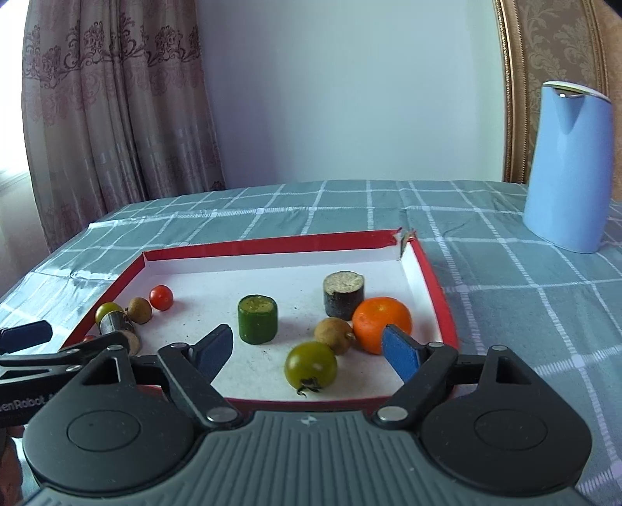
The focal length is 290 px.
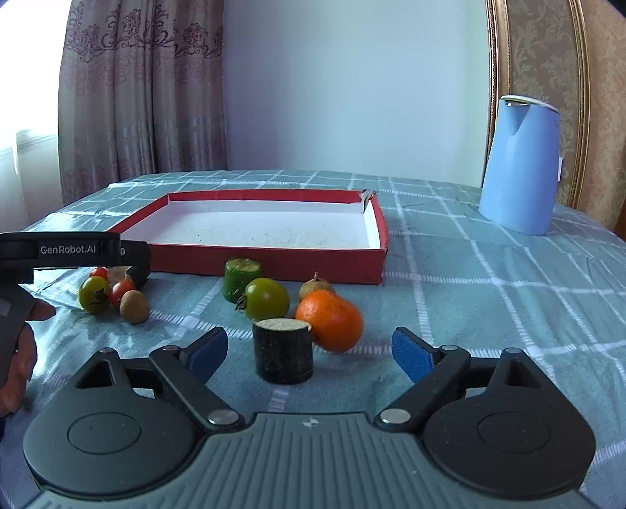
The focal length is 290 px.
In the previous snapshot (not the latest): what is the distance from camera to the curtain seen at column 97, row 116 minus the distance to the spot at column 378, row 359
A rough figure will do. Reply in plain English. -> Around 484 mm, I think.
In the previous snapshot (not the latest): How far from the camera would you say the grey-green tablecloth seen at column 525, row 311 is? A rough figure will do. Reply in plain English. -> Close to 207 mm.
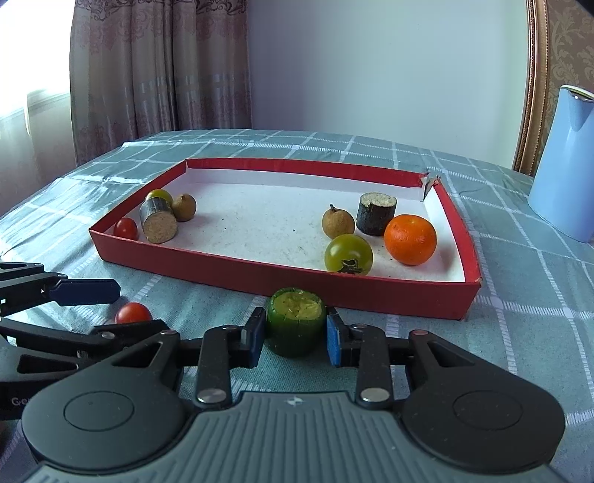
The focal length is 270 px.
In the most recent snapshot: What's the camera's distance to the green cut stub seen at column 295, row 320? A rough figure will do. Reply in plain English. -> Somewhere near 124 mm.
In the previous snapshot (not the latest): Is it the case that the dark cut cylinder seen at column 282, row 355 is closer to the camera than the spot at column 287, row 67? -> yes
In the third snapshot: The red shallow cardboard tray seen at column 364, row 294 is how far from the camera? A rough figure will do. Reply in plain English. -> 162 mm or so.
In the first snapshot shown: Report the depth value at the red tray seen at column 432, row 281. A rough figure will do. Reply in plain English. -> About 218 mm from the camera.
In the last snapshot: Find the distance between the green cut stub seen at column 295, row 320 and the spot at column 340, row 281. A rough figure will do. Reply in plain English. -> 46 mm
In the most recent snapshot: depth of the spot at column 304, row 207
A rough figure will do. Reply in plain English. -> It's about 288 mm away.
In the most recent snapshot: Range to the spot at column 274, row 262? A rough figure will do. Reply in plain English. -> It's 217 mm away.
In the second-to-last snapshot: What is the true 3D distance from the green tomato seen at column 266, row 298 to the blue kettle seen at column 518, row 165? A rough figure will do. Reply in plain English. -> Best guess: 443 mm.
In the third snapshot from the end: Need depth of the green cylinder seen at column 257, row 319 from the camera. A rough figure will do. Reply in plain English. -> Roughly 214 mm from the viewpoint.
